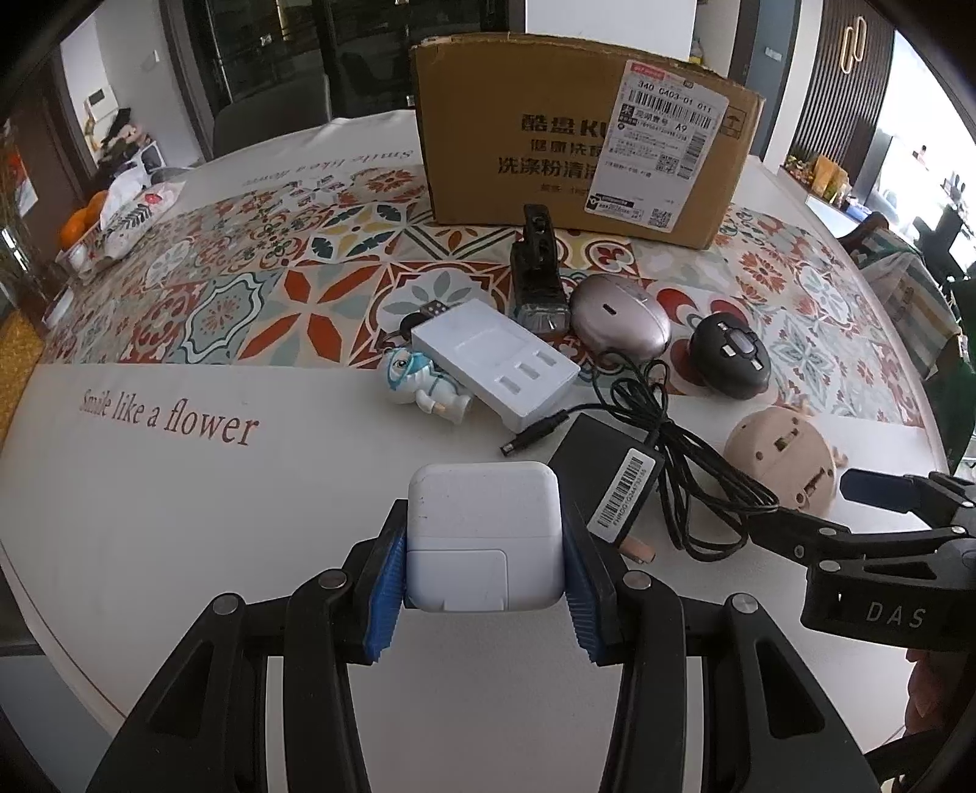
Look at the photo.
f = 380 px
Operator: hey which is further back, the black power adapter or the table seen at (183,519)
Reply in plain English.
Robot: Farther: the table
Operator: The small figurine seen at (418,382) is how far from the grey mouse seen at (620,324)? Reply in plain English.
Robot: ~10.5cm
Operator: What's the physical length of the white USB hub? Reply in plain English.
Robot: Roughly 7.7cm at its longest.
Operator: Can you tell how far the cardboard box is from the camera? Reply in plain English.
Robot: The cardboard box sits about 18.1cm away.
